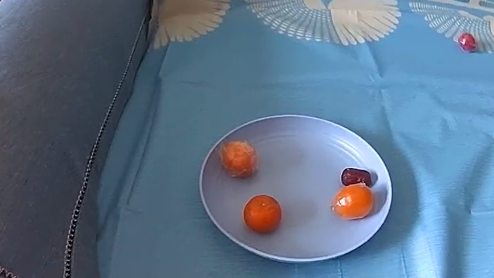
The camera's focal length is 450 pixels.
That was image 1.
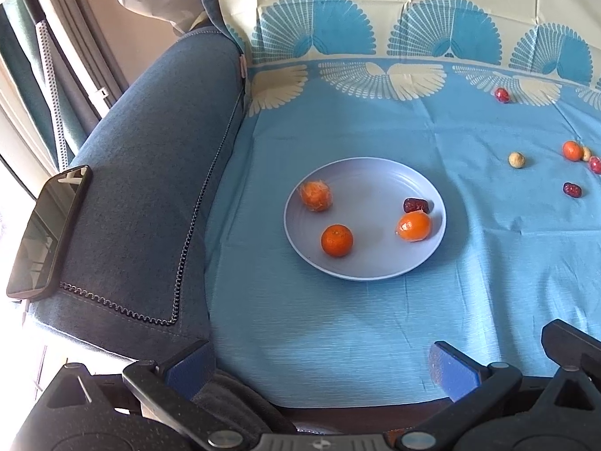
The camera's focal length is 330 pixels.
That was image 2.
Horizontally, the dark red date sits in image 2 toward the right.
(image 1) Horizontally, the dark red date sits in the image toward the right.
